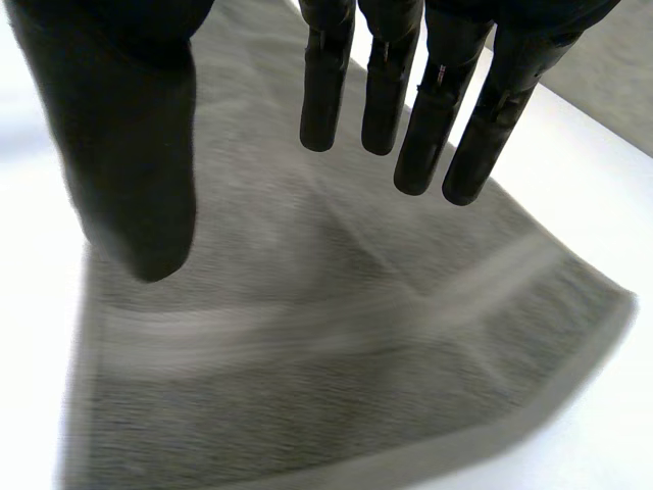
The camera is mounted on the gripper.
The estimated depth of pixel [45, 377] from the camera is 17.7 cm.
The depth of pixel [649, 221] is 45.3 cm.
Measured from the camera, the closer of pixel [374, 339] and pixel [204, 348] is pixel [204, 348].
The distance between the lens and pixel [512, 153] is 45.4 cm.
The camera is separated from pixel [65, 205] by 23.9 cm.
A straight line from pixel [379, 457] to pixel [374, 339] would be 6.4 cm long.
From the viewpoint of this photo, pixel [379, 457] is 19.0 cm away.
